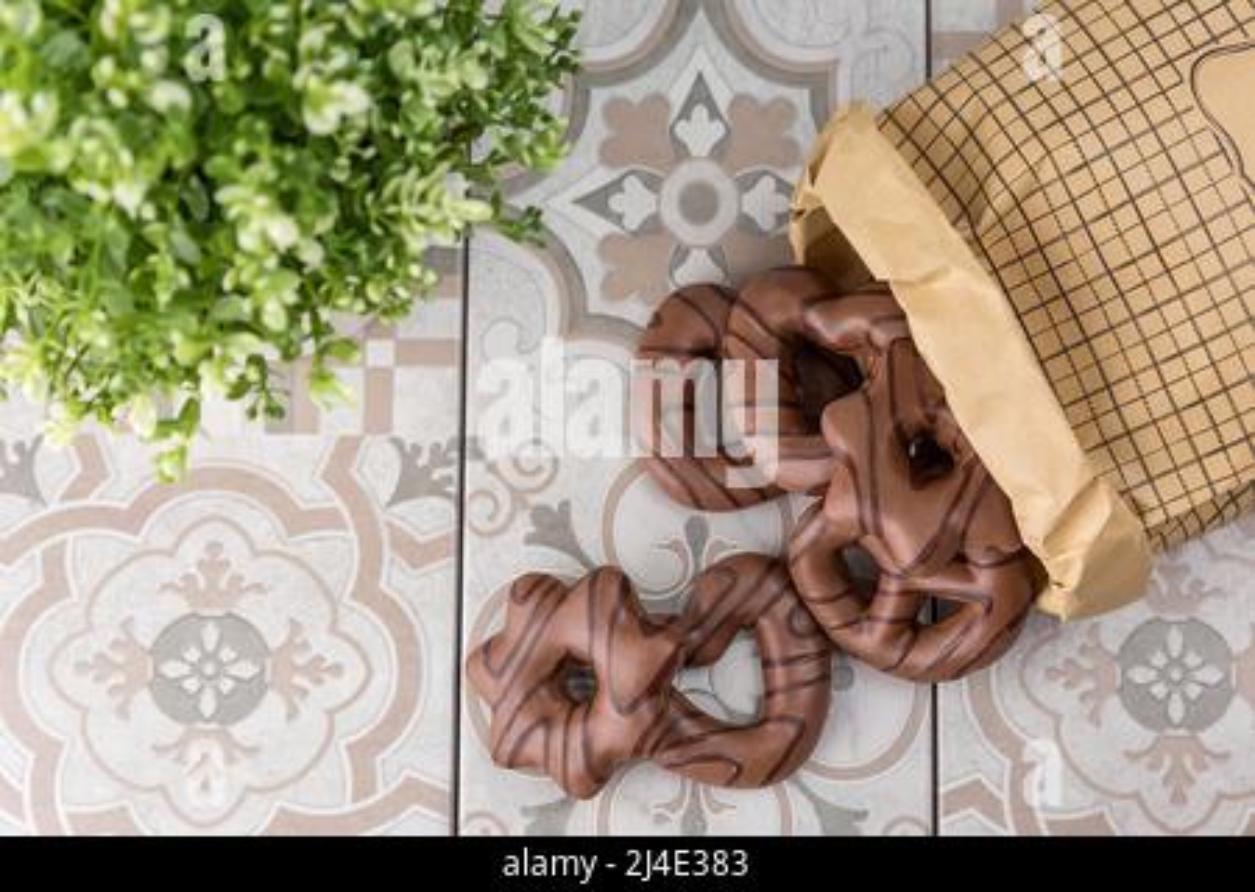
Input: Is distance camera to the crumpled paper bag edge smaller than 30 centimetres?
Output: no
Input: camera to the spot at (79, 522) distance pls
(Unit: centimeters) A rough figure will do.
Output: 70
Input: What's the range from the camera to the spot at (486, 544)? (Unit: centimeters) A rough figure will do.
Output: 69
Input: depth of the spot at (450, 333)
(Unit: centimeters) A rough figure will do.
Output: 70
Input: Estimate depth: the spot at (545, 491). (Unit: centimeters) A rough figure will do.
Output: 69
